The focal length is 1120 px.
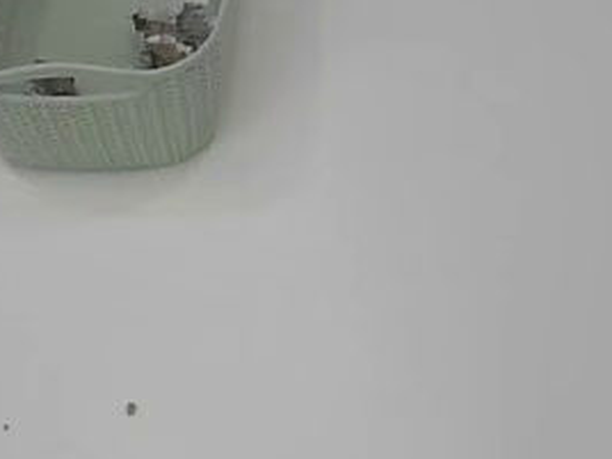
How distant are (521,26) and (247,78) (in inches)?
6.12

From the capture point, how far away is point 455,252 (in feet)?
1.851

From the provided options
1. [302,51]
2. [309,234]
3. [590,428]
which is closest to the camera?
[590,428]

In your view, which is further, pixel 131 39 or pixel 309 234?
pixel 131 39

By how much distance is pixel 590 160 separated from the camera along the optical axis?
0.591m

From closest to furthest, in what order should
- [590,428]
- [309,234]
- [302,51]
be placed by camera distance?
[590,428]
[309,234]
[302,51]

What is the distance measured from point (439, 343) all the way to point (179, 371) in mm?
125

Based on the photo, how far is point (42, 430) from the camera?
0.521 metres

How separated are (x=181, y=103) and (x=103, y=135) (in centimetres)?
4.4

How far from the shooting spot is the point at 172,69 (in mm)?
521

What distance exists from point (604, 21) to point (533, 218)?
5.43 inches

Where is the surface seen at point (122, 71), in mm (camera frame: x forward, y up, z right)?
(514, 72, -84)

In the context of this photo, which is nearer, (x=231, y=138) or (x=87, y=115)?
(x=87, y=115)

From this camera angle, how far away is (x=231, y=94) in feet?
2.059

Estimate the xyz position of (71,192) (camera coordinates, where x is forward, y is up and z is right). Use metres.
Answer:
(0.596, 0.020, -0.126)

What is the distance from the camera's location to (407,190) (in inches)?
23.08

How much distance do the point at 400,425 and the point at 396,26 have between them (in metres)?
0.245

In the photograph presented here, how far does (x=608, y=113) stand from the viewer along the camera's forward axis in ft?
1.991

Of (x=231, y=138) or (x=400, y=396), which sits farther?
(x=231, y=138)

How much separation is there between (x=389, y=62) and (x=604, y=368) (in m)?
0.211

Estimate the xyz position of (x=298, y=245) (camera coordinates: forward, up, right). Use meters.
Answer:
(0.571, -0.008, -0.004)

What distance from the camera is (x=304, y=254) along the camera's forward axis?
568 mm

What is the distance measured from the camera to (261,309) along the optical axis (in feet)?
1.810
